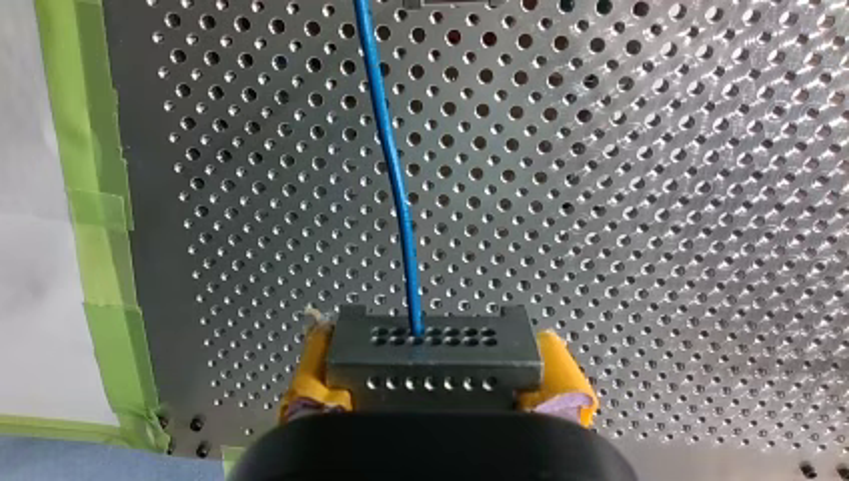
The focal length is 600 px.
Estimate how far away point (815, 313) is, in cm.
41.5
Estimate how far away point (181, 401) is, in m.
0.490
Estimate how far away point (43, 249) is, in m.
0.428
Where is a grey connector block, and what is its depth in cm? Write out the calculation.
Pixel: (431, 347)
Edge pixels: (325, 357), (539, 357)
Span in pixels = 539 - 325 = 214 px
Actual span ≈ 4.5 cm
Depth = focal length · actual span / span in pixels = 600 · 4.5 / 214 = 12.6 cm
